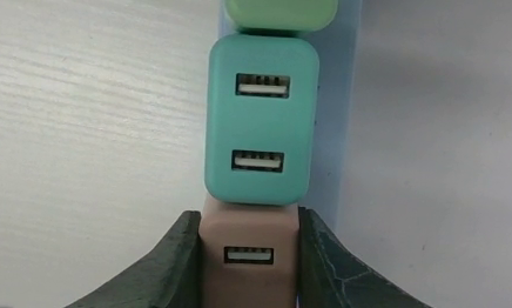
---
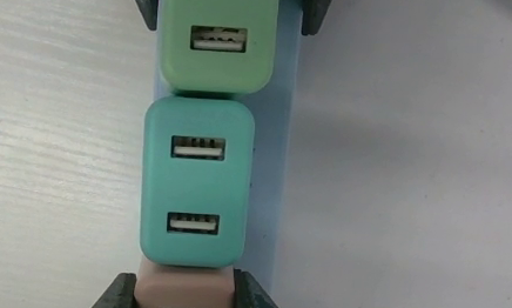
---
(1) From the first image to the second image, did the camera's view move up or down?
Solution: Up
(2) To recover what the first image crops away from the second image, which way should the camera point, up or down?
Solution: Up
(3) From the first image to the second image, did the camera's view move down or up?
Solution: Up
